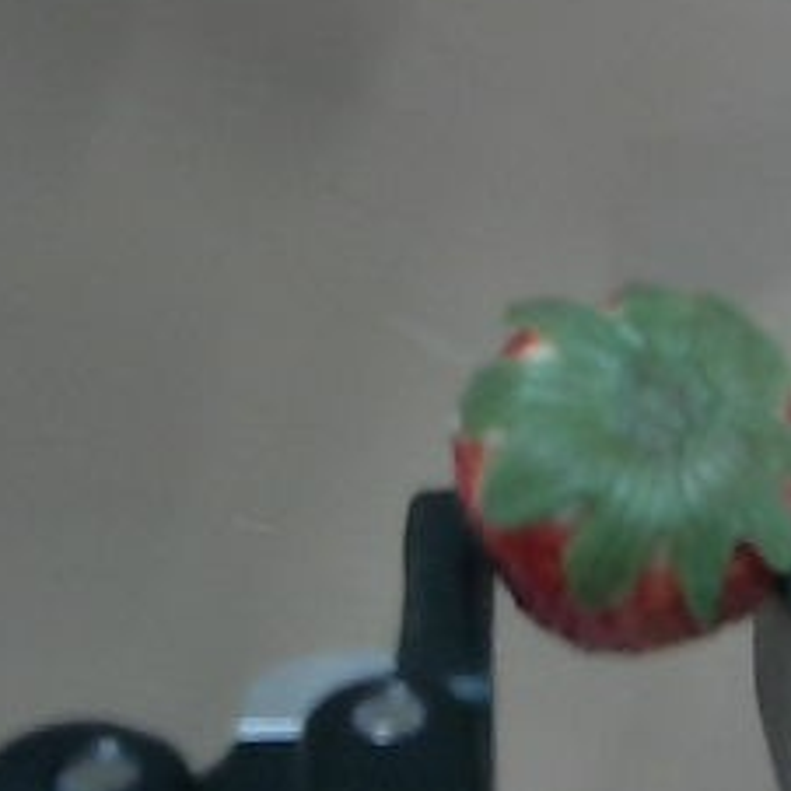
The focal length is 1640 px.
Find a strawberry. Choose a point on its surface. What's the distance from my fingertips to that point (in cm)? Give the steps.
Where the fingertips would meet: pixel (629, 591), depth: about 15.9 cm
Strawberry: pixel (635, 460), depth: about 13.0 cm
Forward = object depth - fingertip depth = 13.0 - 15.9 = -2.9 cm
Right of the fingertips: about -0.2 cm
Down from the fingertips: about -1.7 cm
Straight-line distance = sqrt(forward^2 + right^2 + down^2) = sqrt((-2.9)^2 + (-0.2)^2 + (-1.7)^2) = 3.4 cm
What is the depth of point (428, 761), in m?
0.109
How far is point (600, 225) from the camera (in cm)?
19.0
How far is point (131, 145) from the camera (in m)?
0.184
